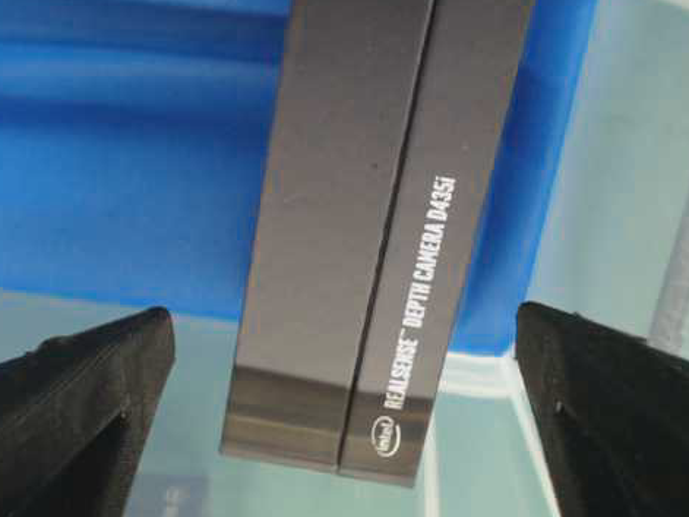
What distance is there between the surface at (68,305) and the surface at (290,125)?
0.154m
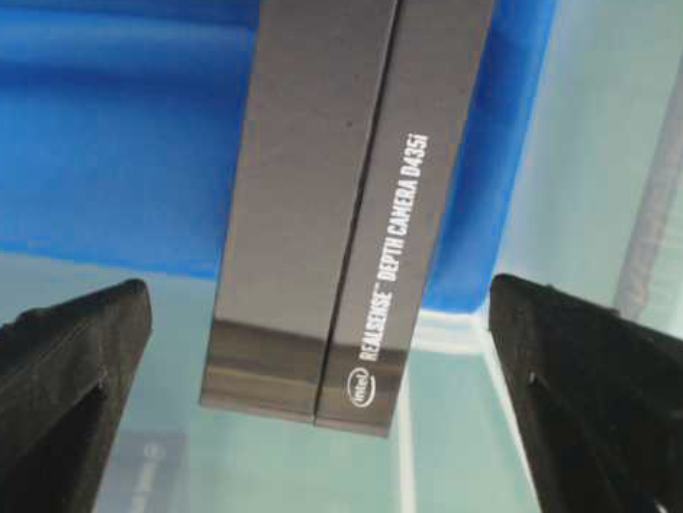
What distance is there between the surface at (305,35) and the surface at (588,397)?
0.127m
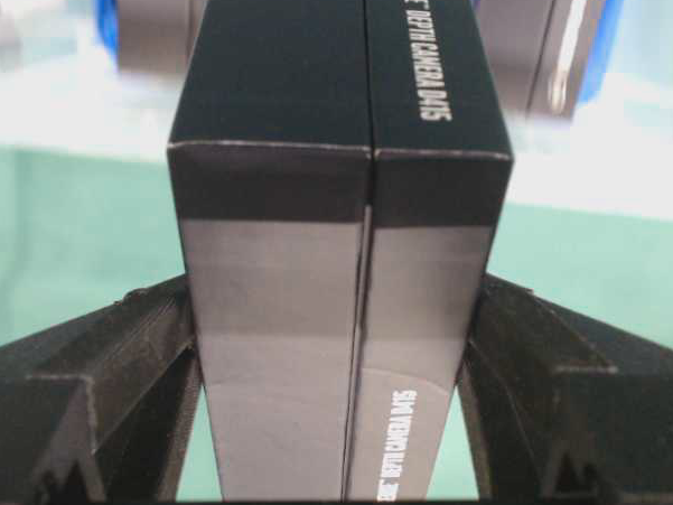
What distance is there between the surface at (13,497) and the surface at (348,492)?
0.092m
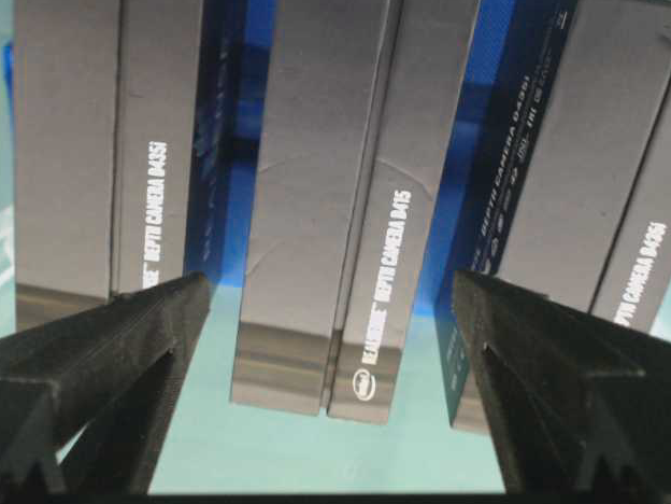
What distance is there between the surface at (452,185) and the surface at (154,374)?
0.196m
